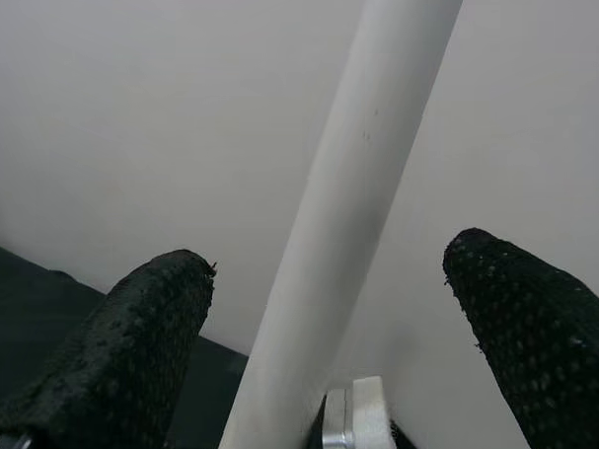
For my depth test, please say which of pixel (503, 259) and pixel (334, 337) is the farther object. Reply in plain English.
Pixel (334, 337).
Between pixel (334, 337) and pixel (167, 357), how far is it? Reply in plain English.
Roughly 49mm in a straight line.
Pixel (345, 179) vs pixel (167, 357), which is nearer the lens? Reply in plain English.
Pixel (167, 357) sits closer.
